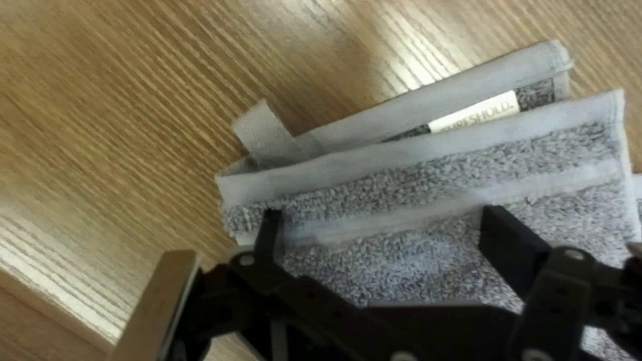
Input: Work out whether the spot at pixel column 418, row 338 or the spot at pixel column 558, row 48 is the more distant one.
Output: spot at pixel column 558, row 48
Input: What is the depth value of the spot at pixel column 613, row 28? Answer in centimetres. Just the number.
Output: 16.7
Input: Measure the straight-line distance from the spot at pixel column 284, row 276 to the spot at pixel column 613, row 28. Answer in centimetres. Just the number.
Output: 18.3
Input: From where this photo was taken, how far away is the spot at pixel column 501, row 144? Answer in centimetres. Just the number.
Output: 16.4
